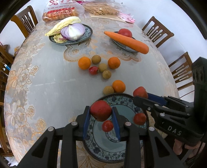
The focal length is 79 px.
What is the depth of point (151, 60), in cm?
31.0
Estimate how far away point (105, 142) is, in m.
0.151
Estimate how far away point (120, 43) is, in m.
0.261
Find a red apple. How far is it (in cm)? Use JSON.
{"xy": [101, 112], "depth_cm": 10.5}
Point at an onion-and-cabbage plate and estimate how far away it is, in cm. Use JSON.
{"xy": [89, 35], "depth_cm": 24.9}
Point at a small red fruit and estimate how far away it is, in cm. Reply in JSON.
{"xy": [93, 70], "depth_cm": 19.6}
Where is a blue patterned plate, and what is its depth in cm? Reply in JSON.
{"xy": [103, 148], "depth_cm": 14.3}
